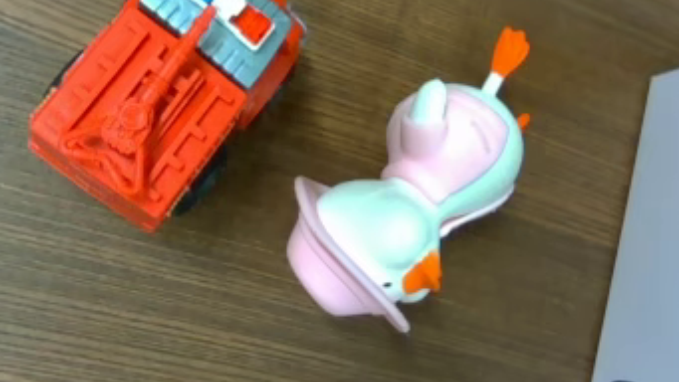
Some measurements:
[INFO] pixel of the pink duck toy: (x=415, y=203)
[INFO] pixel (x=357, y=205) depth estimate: 8.8 in.
